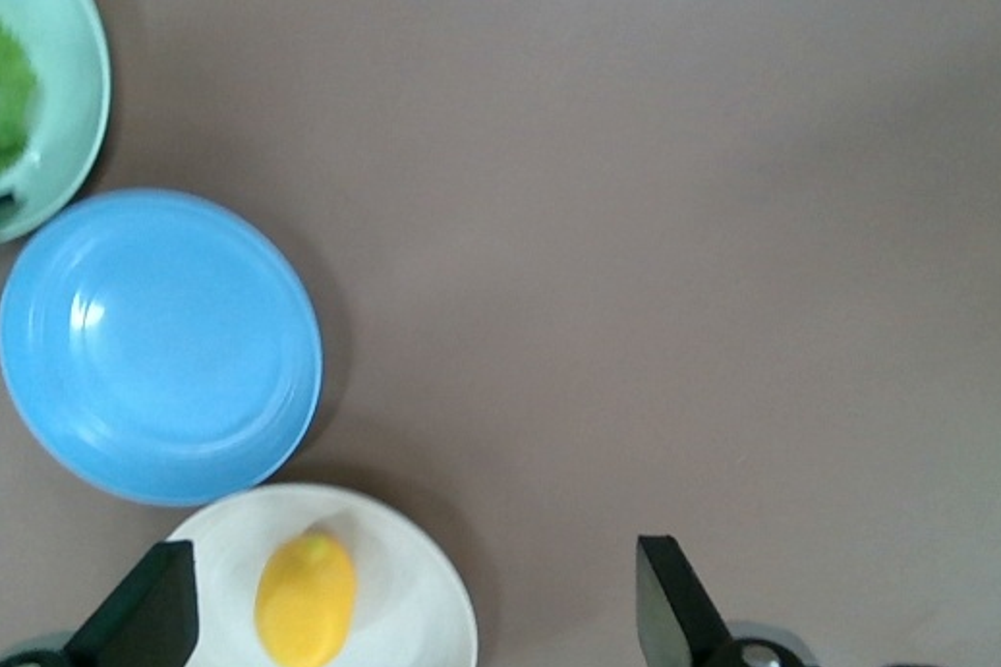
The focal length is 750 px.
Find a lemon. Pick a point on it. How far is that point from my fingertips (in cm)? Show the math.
Where the fingertips would meet: pixel (417, 551), depth: about 16.4 cm
Lemon: pixel (304, 596), depth: about 44.2 cm
Forward = object depth - fingertip depth = 44.2 - 16.4 = 27.8 cm
Right of the fingertips: about -8.6 cm
Down from the fingertips: about 12.8 cm
Distance = sqrt(forward^2 + right^2 + down^2) = sqrt(27.8^2 + (-8.6)^2 + 12.8^2) = 31.8 cm
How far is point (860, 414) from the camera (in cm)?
46.0
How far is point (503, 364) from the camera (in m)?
0.464
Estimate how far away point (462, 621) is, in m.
0.476
